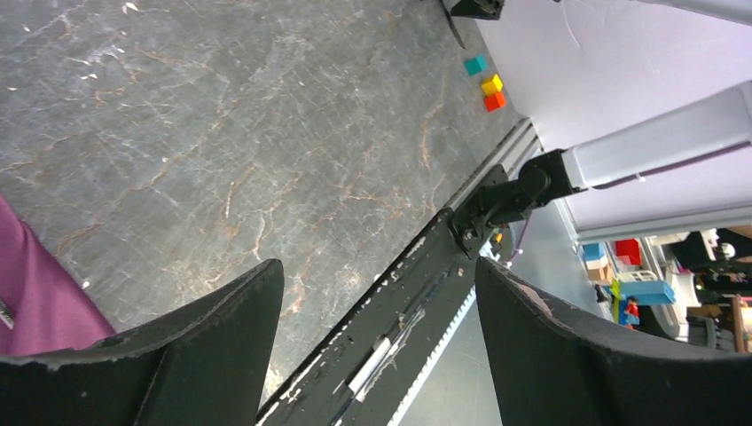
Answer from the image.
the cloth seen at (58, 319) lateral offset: left: 19.2cm
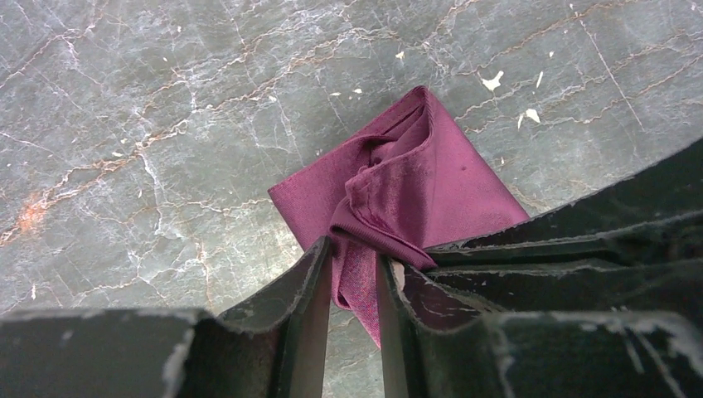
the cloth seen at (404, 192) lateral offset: right: 1.8cm
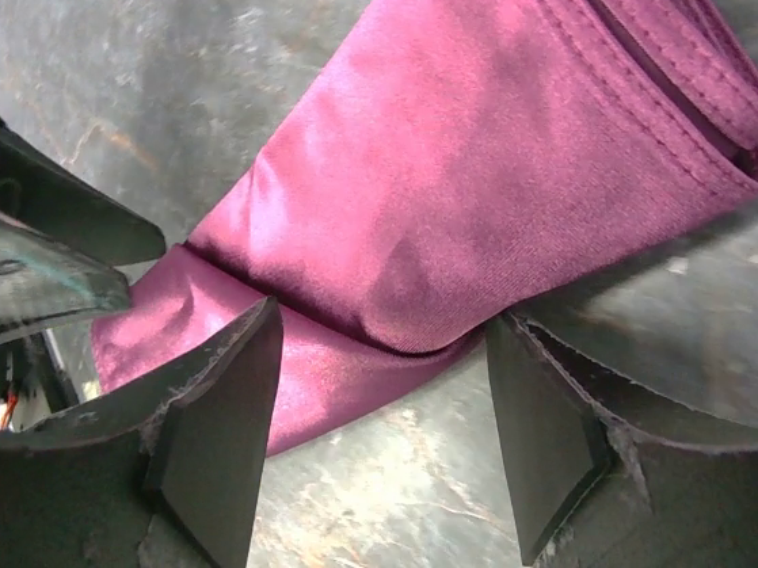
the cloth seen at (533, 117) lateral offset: right: 3.2cm
